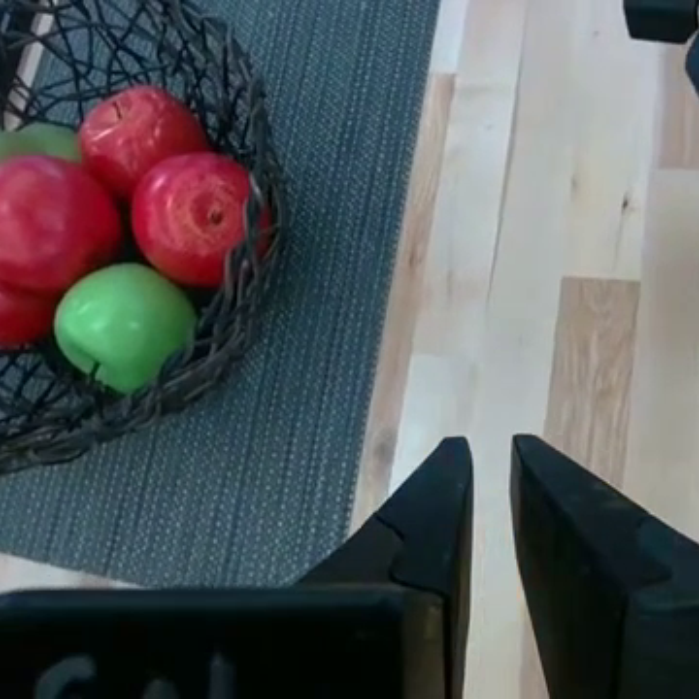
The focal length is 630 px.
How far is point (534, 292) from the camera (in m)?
0.389
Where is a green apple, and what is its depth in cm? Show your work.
Position in the image: (123, 323)
Edges: (79, 367), (163, 278)
Size in pixels = sqrt((163 - 79)^2 + (367 - 278)^2) = 122 px
Real size ≈ 7.2 cm
Depth = focal length * real size / size in pixels = 630 * 7.2 / 122 = 37.2 cm
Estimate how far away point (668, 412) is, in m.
0.354
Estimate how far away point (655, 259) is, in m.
0.376
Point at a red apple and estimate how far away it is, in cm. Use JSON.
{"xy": [41, 220], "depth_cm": 35.8}
